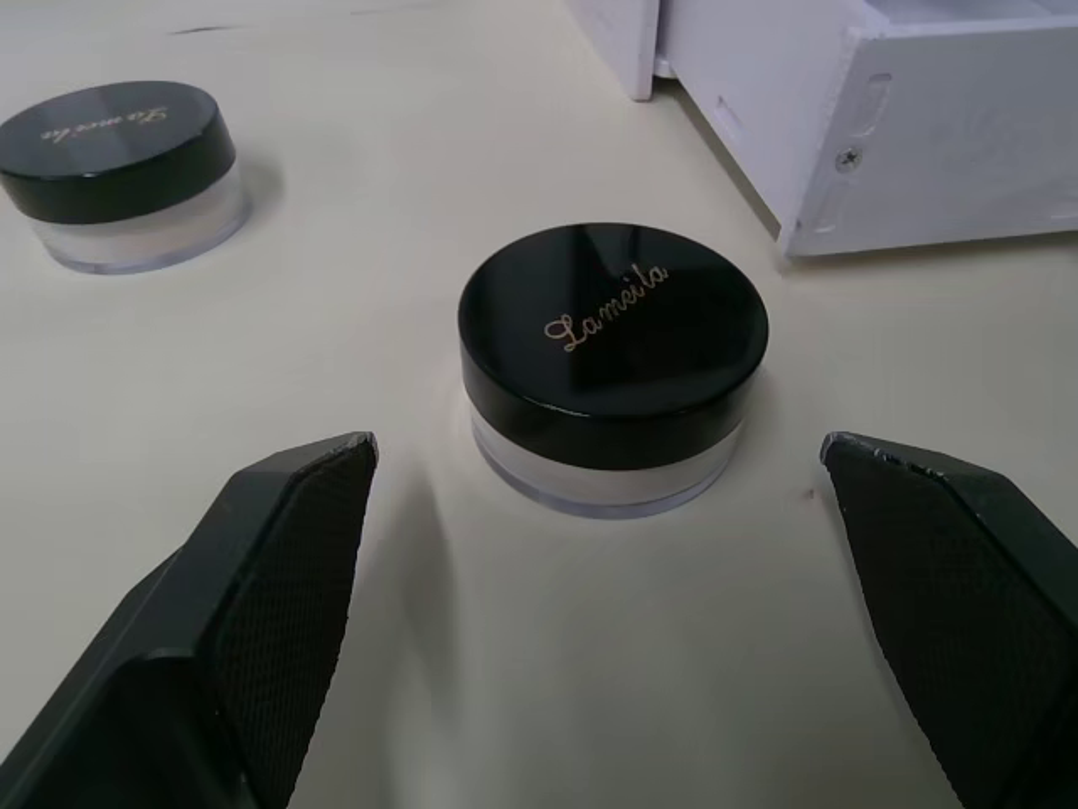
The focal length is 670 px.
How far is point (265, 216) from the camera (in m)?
0.180
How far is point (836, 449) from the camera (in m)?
0.096
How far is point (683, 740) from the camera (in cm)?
8.9
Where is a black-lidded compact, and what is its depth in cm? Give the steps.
Location: (615, 337)
Endpoints: (464, 370), (755, 370)
Size in the image = 755 - 464 = 291 px
Physical size ≈ 4.5 cm
Depth = focal length · physical size / size in the image = 670 · 4.5 / 291 = 10.4 cm
